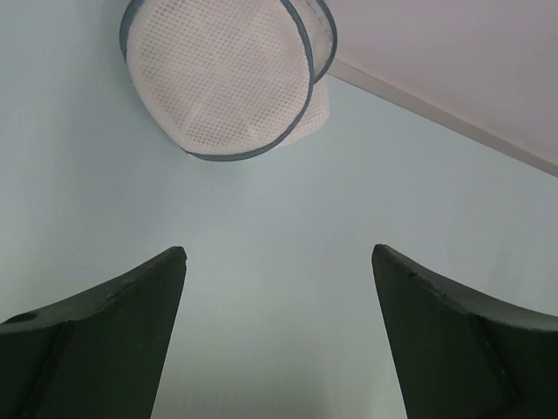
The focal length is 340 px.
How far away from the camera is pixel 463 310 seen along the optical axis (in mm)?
78

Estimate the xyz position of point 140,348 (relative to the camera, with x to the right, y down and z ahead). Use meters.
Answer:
(-0.042, 0.043, 0.103)

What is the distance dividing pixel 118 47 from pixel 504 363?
0.36 meters

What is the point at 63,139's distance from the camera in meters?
0.29

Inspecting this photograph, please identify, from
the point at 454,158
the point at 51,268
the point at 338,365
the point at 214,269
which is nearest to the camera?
the point at 51,268

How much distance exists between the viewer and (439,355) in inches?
3.42

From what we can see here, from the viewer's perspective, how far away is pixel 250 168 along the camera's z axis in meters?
0.36

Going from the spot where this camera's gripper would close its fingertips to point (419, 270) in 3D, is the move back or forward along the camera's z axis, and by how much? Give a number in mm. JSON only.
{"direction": "back", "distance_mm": 41}

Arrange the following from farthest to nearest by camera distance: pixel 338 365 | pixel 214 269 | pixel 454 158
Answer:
1. pixel 454 158
2. pixel 338 365
3. pixel 214 269

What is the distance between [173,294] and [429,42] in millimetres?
348

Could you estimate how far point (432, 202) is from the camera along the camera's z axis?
0.45 meters

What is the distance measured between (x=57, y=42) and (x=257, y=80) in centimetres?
17.5

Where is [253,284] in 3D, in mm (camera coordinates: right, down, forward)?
(-28, 79, 355)

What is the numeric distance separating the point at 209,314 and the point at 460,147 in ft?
1.33

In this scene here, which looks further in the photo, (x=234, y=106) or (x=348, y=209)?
(x=348, y=209)

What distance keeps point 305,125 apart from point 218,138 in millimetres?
89

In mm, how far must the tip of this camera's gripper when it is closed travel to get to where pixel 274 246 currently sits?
216

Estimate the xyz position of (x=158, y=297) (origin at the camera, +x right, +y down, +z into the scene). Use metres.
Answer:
(-0.042, 0.031, 0.117)

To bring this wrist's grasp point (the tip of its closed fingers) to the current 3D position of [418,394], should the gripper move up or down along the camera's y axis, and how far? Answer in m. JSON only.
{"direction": "down", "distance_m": 0.038}

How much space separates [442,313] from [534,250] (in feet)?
1.93

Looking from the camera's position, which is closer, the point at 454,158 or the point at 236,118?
the point at 236,118

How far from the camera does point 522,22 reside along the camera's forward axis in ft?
0.95

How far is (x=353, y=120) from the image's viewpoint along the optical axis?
40.6 centimetres

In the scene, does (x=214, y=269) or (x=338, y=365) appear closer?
(x=214, y=269)

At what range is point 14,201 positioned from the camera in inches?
10.95

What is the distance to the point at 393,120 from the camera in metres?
0.43

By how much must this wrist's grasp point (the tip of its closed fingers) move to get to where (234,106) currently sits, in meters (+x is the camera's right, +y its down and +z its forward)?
(-0.038, -0.110, 0.156)
